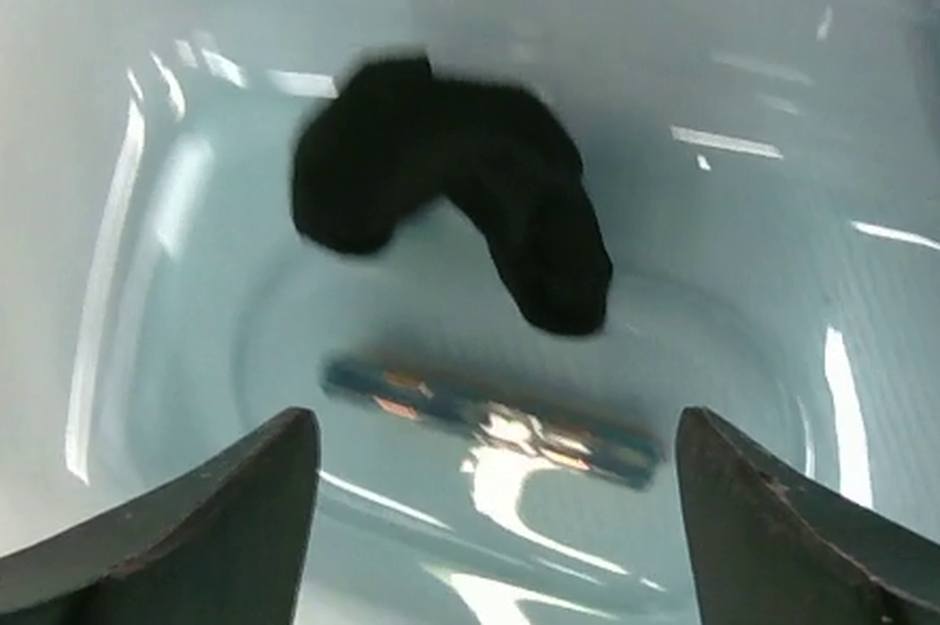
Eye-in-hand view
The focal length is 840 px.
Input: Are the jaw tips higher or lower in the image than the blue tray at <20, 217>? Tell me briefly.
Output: In the image, the jaw tips appear lower than the blue tray at <20, 217>.
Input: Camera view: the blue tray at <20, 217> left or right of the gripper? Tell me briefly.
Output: Measured against the claw, the blue tray at <20, 217> lies left.
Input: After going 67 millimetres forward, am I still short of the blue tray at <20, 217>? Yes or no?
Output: yes
